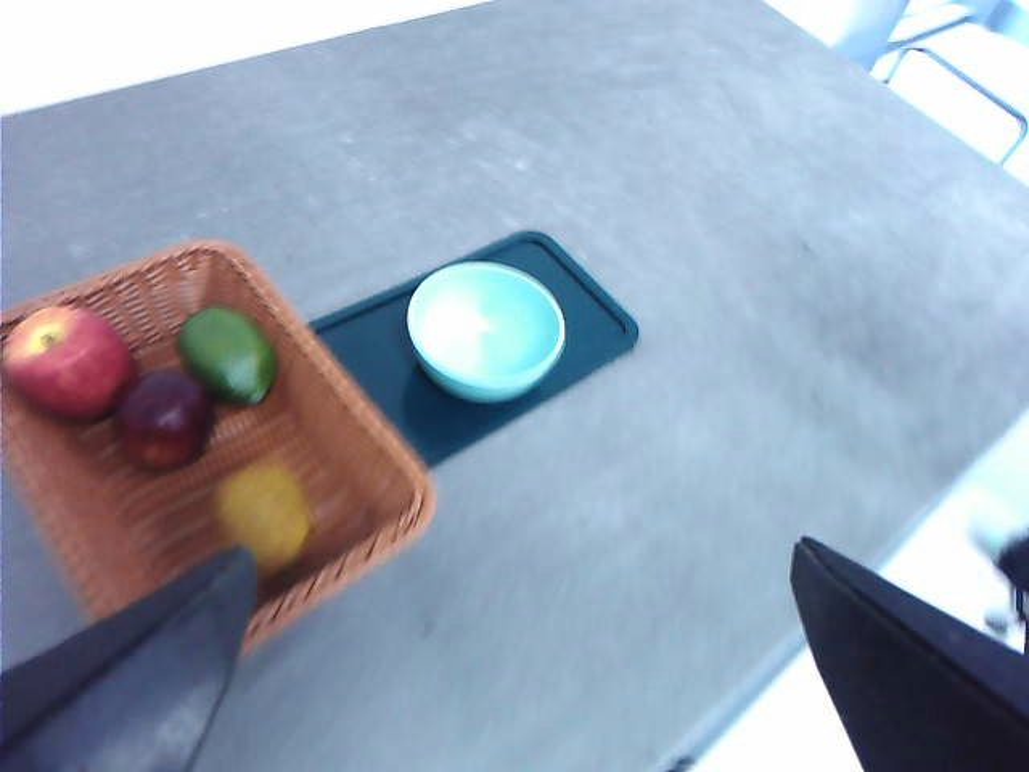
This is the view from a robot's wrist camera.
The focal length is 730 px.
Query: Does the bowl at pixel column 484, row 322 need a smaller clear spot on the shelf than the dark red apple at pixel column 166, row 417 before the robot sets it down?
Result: No.
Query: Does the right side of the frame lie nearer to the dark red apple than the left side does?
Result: No.
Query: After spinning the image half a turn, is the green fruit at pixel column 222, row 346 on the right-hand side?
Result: Yes.
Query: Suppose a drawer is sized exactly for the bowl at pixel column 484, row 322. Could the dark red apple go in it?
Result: Yes.
